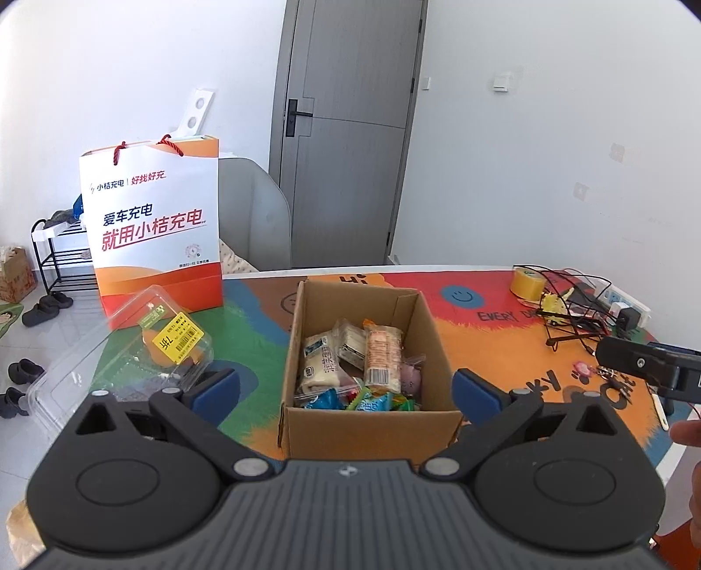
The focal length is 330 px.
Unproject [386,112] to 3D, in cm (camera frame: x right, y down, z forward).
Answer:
(25.4, -115.6, 183.5)

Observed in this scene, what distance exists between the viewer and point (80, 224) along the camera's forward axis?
1.495 metres

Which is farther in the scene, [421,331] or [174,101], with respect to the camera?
[174,101]

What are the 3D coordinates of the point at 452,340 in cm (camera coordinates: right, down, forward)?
(17.1, 7.6, 50.5)

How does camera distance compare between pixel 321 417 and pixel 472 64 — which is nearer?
pixel 321 417

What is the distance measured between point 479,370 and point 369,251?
1.939 meters

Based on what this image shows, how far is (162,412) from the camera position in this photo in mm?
75

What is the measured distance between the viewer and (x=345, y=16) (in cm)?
142.9

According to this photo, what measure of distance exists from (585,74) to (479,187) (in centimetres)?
75.1

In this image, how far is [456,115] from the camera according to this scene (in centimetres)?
144.9

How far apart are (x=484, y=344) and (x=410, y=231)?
5.340 feet

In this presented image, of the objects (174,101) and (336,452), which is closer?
(336,452)

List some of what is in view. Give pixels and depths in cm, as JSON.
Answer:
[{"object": "yellow price sticker", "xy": [175, 342], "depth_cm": 33.0}, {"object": "open brown cardboard box", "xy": [432, 333], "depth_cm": 35.6}, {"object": "wrapped snack packets", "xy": [353, 343], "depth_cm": 38.4}]

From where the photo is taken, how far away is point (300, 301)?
368mm

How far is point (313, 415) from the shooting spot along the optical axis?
244 mm

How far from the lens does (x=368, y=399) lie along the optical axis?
1.003ft

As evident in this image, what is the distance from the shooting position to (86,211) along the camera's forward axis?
1.037 feet

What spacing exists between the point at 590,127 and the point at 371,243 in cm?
170.2
